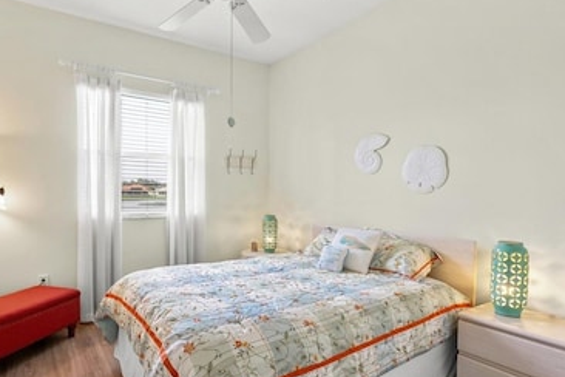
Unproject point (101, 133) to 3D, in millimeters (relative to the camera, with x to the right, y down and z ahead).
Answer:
(-1799, -527, 3301)

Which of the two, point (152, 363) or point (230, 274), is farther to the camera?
point (230, 274)

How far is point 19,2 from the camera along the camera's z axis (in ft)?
9.71

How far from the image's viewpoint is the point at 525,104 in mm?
2537

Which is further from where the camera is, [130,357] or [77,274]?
[77,274]

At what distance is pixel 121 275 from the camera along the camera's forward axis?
11.0 ft

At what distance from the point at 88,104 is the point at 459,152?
3283 mm

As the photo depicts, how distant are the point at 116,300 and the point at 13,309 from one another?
835 mm

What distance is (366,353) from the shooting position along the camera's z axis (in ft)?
6.23

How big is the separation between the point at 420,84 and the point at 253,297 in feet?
7.42

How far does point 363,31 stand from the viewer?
3.57 m

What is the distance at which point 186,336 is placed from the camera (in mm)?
1522

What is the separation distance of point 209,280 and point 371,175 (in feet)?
6.18

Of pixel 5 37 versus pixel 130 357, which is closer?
pixel 130 357

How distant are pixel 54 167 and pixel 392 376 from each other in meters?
3.24

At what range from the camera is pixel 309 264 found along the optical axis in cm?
305

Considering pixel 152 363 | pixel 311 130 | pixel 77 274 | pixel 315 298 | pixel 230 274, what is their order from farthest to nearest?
pixel 311 130 → pixel 77 274 → pixel 230 274 → pixel 315 298 → pixel 152 363

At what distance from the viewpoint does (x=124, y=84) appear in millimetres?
3521

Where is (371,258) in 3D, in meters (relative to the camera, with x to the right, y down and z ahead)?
(0.69, 0.58, 2.89)

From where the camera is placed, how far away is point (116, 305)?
2.23 metres

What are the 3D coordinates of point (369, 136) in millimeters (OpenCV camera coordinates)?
(796, -474, 3475)

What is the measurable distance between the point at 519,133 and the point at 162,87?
3.22 m

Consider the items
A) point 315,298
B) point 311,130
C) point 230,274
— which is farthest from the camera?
point 311,130
